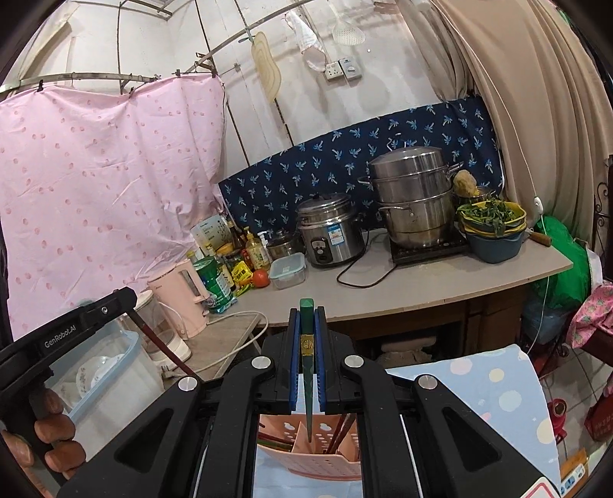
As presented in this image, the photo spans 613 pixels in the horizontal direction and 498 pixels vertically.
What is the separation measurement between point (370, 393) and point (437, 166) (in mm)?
756

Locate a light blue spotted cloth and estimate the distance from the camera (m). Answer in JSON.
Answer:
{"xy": [490, 387], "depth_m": 0.293}

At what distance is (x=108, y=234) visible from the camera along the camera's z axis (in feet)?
1.991

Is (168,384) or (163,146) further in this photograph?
(163,146)

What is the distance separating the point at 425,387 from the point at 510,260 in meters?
0.774

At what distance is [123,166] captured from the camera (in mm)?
684

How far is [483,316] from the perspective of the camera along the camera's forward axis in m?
0.658

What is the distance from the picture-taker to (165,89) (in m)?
0.793

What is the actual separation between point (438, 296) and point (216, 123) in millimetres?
1322

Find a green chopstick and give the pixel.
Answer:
(307,368)

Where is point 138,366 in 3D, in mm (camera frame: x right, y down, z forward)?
(-384, 246, 392)

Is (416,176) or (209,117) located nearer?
(416,176)

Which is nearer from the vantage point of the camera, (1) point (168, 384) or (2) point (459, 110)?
(1) point (168, 384)

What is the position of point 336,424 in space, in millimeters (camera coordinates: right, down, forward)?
(40, 233, 271)

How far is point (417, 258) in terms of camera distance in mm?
743

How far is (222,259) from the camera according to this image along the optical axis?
1.055 meters

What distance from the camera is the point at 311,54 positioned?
72.0 centimetres

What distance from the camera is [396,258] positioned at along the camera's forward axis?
0.772m
